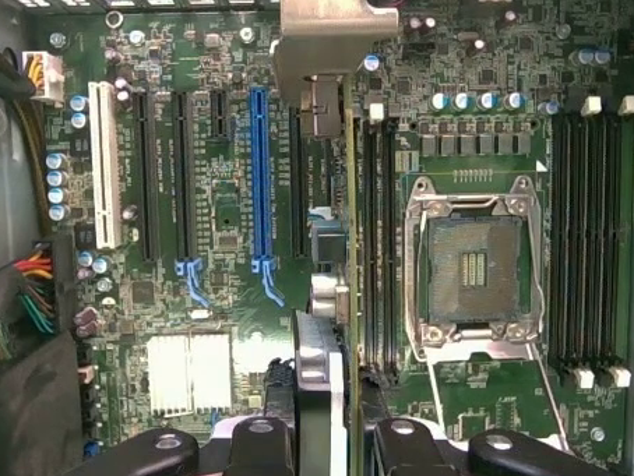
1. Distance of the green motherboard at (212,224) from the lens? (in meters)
The depth is 0.297 metres.
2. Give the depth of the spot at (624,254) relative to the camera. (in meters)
Maybe 0.314 metres.
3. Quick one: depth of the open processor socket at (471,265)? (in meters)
That's 0.307 metres.
